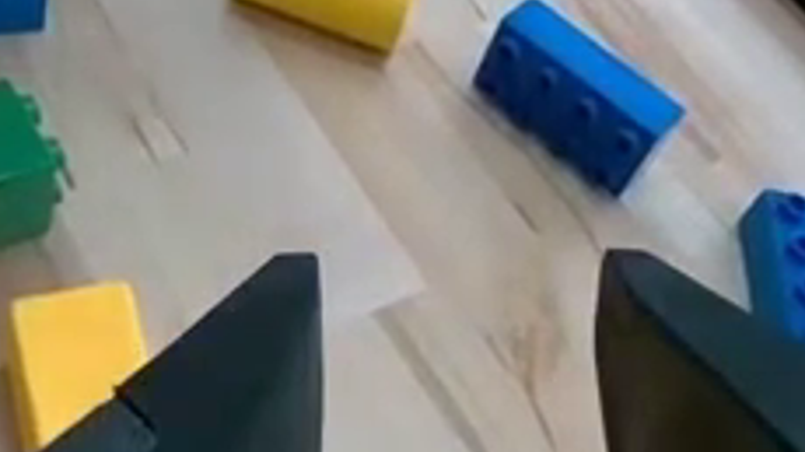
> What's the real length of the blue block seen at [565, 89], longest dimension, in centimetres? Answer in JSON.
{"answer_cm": 6}
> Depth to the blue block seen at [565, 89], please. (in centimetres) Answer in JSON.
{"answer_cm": 37}
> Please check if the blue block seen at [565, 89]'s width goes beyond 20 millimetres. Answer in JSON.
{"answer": true}
